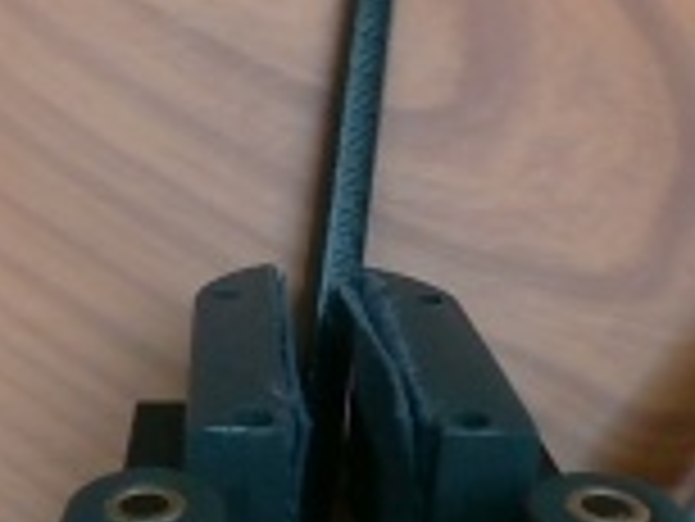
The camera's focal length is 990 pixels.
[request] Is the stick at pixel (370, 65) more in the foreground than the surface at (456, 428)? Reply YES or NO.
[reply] NO
